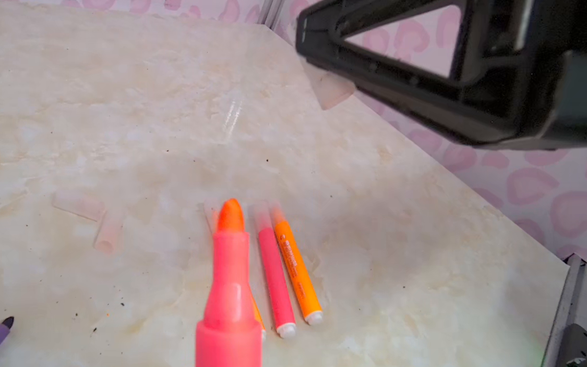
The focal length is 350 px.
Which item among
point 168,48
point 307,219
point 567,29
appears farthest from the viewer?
point 168,48

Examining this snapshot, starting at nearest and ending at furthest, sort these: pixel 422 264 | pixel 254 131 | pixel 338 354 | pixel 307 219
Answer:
pixel 338 354, pixel 307 219, pixel 422 264, pixel 254 131

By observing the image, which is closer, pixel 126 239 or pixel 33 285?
pixel 33 285

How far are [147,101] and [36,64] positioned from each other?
0.125 m

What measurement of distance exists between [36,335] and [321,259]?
248mm

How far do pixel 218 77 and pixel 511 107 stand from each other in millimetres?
475

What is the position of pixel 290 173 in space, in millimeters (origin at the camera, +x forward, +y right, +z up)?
(438, -8, 10)

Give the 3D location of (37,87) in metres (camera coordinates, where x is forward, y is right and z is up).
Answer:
(0.336, -0.268, 0.095)

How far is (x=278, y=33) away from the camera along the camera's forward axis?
895 mm

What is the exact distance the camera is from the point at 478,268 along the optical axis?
1.570 ft

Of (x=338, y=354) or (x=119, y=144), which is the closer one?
(x=338, y=354)

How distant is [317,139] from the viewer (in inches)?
21.18

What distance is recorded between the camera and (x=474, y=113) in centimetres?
12.5

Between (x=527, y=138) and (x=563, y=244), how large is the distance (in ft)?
2.177

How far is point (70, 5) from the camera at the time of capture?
0.532 metres

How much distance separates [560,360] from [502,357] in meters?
0.070

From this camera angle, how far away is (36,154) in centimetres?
27.3

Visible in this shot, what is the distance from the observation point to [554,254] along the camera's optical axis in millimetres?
669

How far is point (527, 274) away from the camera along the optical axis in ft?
1.724

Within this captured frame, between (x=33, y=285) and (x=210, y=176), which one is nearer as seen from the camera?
(x=33, y=285)

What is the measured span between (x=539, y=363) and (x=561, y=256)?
1.093ft

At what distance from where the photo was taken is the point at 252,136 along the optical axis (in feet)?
1.511

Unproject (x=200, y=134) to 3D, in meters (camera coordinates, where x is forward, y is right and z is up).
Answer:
(0.409, -0.112, 0.053)
